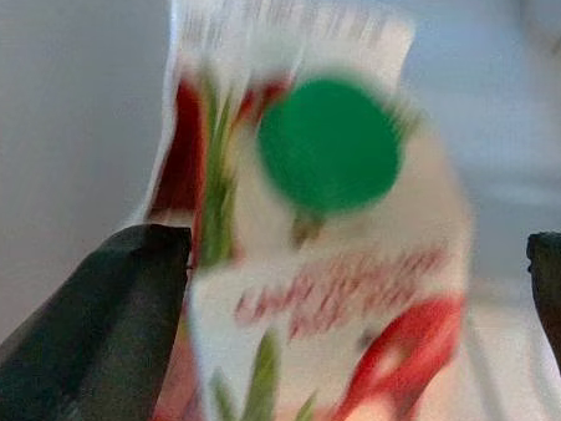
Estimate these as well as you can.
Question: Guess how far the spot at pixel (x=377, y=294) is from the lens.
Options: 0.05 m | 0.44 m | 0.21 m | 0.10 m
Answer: 0.10 m

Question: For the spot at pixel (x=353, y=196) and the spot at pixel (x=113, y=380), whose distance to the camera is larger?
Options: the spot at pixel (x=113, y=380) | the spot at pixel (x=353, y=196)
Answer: the spot at pixel (x=353, y=196)

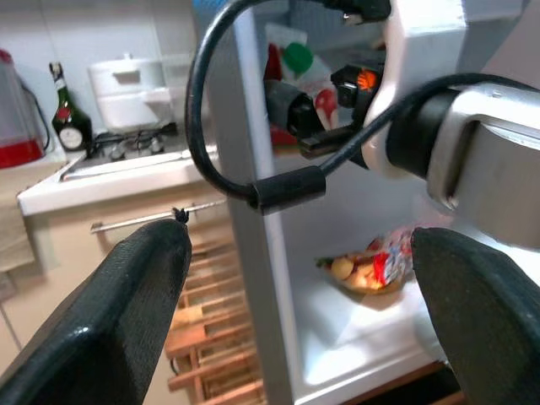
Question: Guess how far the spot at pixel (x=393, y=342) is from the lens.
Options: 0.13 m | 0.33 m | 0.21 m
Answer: 0.33 m

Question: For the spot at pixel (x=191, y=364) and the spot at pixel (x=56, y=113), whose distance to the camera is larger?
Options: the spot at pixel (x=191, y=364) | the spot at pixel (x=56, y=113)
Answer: the spot at pixel (x=56, y=113)

